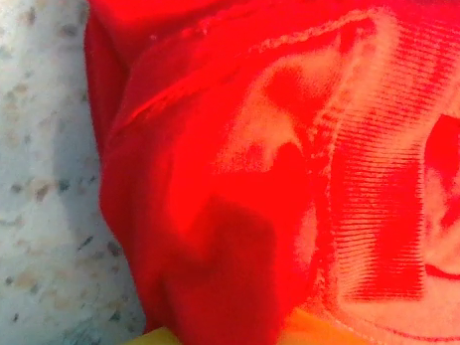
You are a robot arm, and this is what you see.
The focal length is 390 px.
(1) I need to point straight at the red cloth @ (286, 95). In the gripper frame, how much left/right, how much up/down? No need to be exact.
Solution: right 1 cm, up 5 cm
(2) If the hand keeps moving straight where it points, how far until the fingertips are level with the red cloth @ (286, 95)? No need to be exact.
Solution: approx. 1 cm
